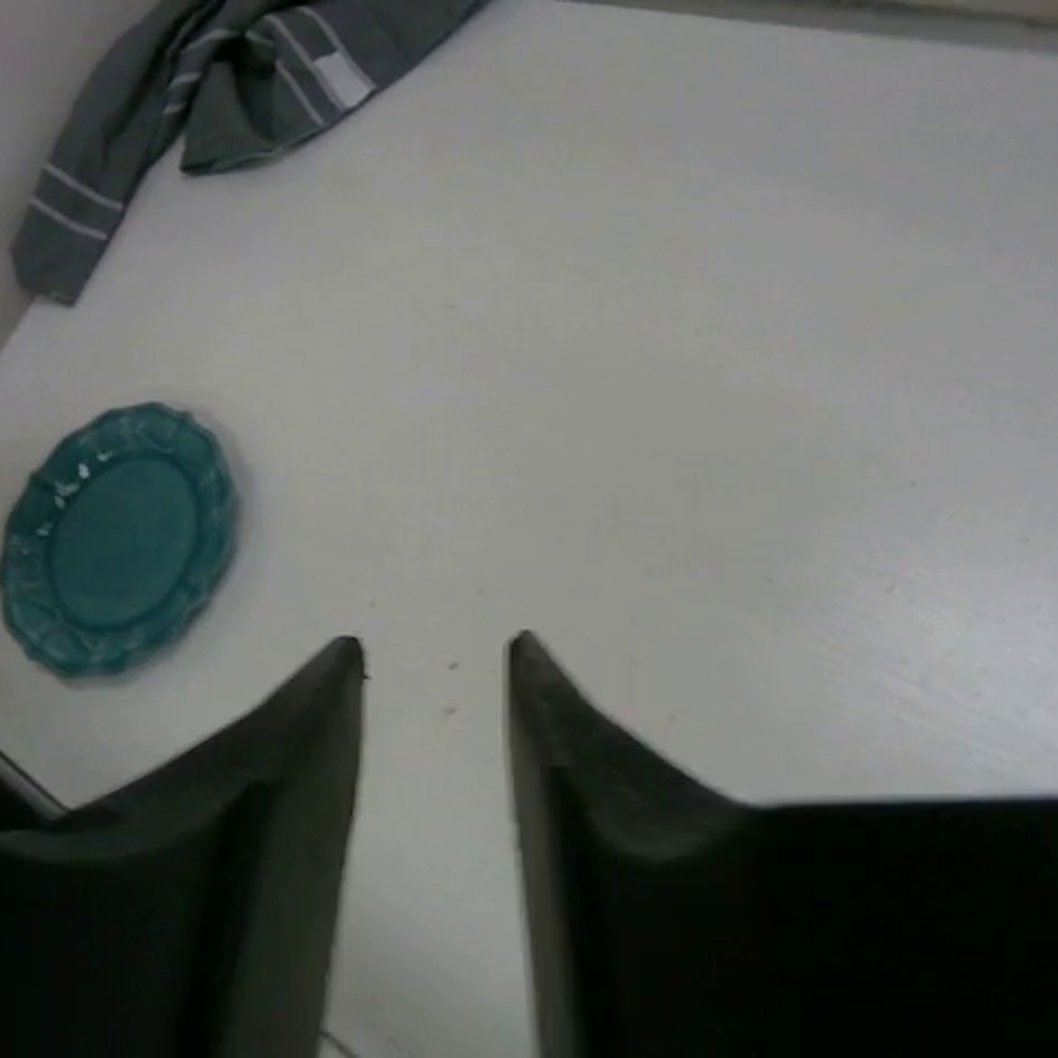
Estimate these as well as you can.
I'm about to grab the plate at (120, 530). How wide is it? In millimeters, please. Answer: 199mm
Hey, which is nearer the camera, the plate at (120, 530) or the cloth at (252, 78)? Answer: the plate
